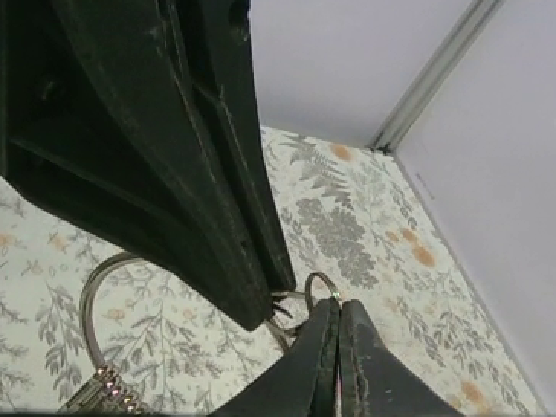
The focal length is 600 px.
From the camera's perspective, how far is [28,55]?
0.129 meters

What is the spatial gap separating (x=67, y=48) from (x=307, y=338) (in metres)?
0.077

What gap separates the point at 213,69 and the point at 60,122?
1.77 inches

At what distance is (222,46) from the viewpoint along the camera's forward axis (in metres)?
0.136

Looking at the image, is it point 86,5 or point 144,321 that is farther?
point 144,321

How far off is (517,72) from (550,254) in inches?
10.80

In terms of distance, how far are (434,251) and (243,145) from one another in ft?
2.489

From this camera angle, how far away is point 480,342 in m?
0.753

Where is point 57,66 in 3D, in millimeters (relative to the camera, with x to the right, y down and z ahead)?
(-48, -31, 138)

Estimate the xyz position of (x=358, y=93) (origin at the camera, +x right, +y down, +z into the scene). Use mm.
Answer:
(133, -186, 978)

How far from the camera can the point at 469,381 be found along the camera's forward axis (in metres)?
0.688

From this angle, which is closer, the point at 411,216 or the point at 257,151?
the point at 257,151

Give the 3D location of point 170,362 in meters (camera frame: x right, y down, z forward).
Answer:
(-0.091, 0.133, 0.520)

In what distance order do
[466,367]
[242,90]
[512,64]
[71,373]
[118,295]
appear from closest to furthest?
1. [242,90]
2. [71,373]
3. [118,295]
4. [466,367]
5. [512,64]

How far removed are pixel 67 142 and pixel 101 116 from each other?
0.012 metres

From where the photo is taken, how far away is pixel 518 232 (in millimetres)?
816

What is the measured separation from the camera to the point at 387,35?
909mm

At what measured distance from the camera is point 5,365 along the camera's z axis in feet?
1.495

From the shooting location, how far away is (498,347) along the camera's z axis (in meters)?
0.766

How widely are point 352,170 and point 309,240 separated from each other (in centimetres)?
22.0

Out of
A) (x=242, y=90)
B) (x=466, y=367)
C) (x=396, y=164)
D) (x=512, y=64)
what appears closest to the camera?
(x=242, y=90)

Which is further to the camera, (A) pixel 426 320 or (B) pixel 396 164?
(B) pixel 396 164

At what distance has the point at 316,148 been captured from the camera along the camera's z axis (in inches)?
35.77
